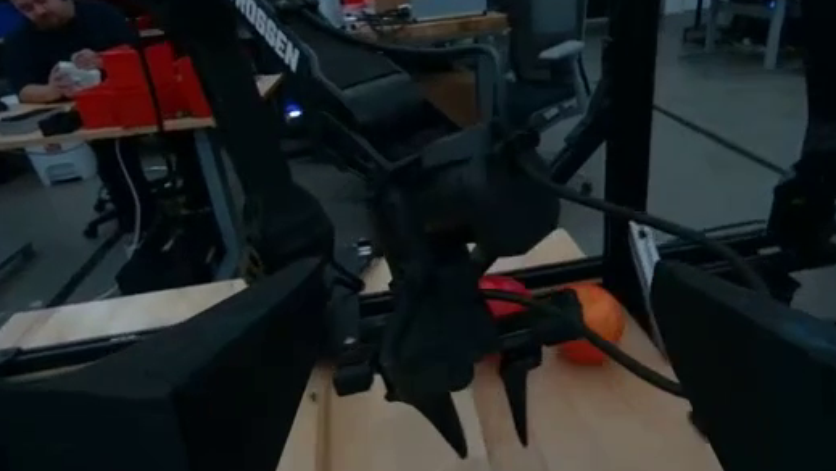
[request] In which lateral direction, left or right, does the orange seen at (603, 312) sit relative to the gripper?
a) left
b) right
[reply] b
[request] How far in front of the end effector tip, along its axis, is the orange seen at (603, 312)?
a) 17 cm
b) 69 cm
c) 140 cm
d) 34 cm
[reply] d
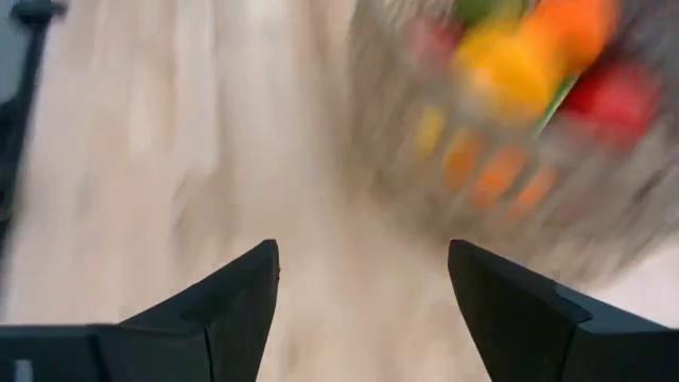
[request] In which lateral direction, left or right, does the red fruit seen at (611, 100) sit relative to the gripper?
a) right
b) left
[reply] a
[request] How far in front of the end effector tip, along its axis, is the red fruit seen at (611, 100)?
a) 49 cm
b) 236 cm
c) 108 cm
d) 22 cm
[reply] d
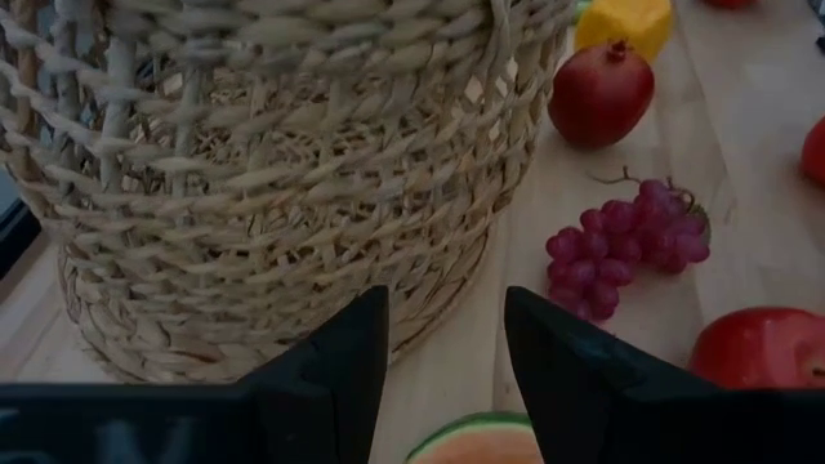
[request] In which lateral direction, left or right, does the red fruit seen at (602, 81) sit relative to the gripper?
a) left
b) right
[reply] b
[request] How far in front of the end effector tip, along its axis, is the watermelon slice seen at (487, 438)?
a) 5 cm
b) 7 cm
[reply] b
